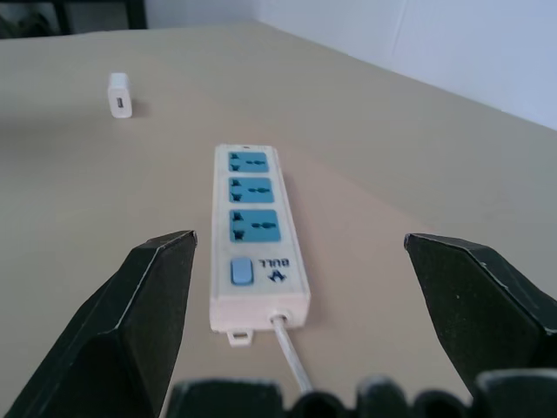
Query: Does the camera see the surface at <332, 225> at a greater distance than the small white charger near <118, 95>?
Result: No.
Query: dist the small white charger near <118, 95> to the surface at <256, 193>?
Result: distance from the small white charger near <118, 95> to the surface at <256, 193> is roughly 24.1 cm
Query: Could you tell me how far apart the surface at <332, 225> and the power strip near <254, 232> really are?
Result: The 3D distance between the surface at <332, 225> and the power strip near <254, 232> comes to 10.1 cm.
Query: Say the depth of the power strip near <254, 232>.
Result: As far as I can tell, the power strip near <254, 232> is 22.9 cm from the camera.
Query: Depth reading at the surface at <256, 193>?
Result: From where the picture was taken, the surface at <256, 193> is about 26.3 cm away.
Query: Is the surface at <486, 277> more distant from the camera than 3.5 cm?
Result: Yes.
Query: Is it the surface at <316, 143> or the surface at <259, 343> that's farther from the camera?
Result: Of the surface at <316, 143> and the surface at <259, 343>, the more distant from the viewpoint is the surface at <316, 143>.
Query: Depth reading at the surface at <468, 348>?
Result: In camera coordinates, the surface at <468, 348> has a depth of 7.4 cm.
